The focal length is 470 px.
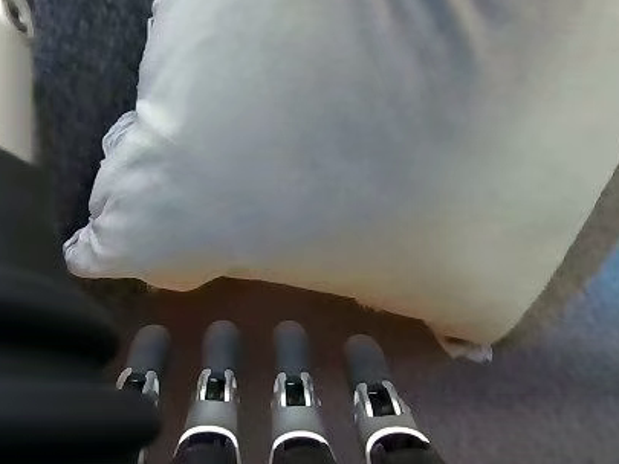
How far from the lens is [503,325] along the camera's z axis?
15.00 inches

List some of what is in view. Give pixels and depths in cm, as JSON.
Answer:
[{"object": "cushion", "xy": [428, 103], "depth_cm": 29.0}]

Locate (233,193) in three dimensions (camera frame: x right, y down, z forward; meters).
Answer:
(-0.045, -0.023, 0.271)

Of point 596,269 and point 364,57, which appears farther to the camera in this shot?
point 596,269

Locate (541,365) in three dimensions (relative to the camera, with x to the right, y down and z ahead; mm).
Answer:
(194, 114, 441)

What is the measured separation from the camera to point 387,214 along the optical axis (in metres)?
0.306

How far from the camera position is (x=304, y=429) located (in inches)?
4.27

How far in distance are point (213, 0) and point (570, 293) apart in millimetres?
369

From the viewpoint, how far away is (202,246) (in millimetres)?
285

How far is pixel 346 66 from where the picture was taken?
26.6 cm

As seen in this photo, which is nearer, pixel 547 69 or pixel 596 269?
pixel 547 69

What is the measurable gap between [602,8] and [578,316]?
242mm

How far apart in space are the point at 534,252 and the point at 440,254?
0.068 meters

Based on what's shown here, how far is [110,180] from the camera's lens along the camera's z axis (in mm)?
268

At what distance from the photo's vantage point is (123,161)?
265 millimetres

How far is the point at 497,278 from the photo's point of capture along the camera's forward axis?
352 millimetres

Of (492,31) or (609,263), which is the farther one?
(609,263)

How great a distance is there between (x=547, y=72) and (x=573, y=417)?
0.918 ft
